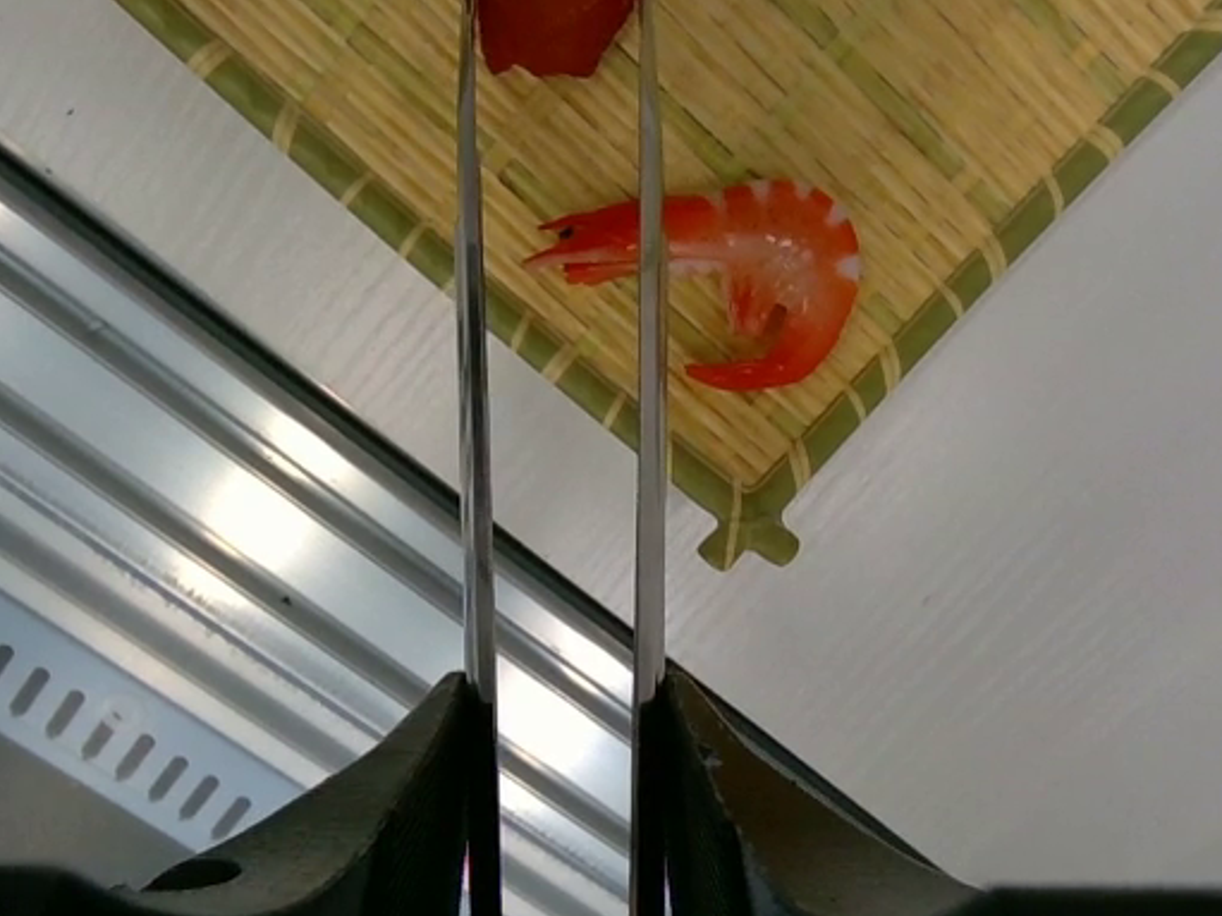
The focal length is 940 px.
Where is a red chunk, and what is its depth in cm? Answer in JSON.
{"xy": [548, 25], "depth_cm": 19.0}
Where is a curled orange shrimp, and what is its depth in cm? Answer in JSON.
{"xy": [783, 245], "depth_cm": 20.8}
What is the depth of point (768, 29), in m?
0.21
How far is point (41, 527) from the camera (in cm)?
24.5
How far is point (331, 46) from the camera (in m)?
0.20
